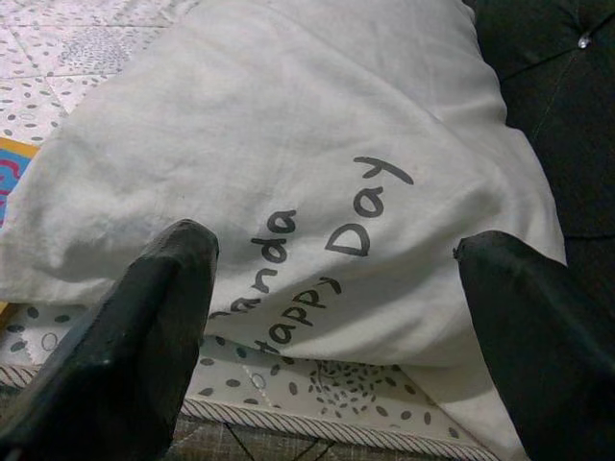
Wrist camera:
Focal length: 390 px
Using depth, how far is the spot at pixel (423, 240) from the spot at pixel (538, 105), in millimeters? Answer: roughly 352 millimeters
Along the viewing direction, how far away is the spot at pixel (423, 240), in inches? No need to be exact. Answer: roughly 8 inches
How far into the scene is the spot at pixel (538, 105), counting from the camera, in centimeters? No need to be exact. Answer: roughly 45 centimeters
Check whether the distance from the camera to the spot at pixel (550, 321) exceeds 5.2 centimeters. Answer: yes
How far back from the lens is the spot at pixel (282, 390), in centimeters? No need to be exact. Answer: roughly 26 centimeters
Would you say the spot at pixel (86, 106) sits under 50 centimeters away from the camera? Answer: yes
